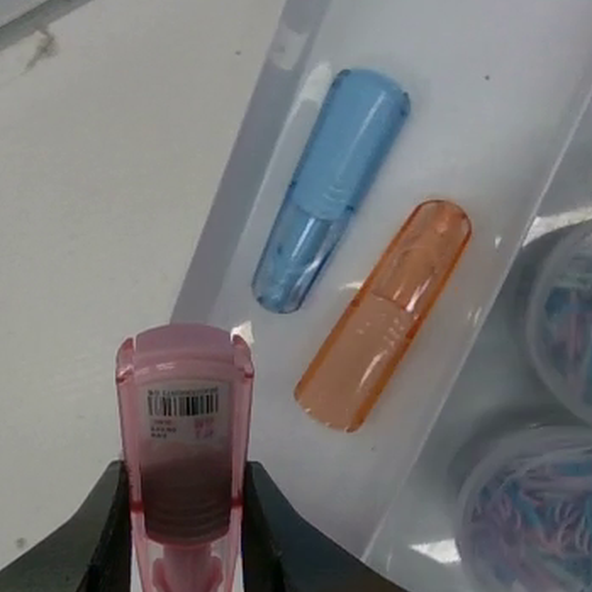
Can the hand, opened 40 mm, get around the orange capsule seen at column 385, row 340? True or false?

True

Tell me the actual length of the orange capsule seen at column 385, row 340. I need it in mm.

~85 mm

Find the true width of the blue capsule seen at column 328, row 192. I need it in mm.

~25 mm

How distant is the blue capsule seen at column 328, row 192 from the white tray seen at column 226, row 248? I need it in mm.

~43 mm

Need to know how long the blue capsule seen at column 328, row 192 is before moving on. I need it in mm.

~85 mm

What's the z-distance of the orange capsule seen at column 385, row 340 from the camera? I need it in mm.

~227 mm

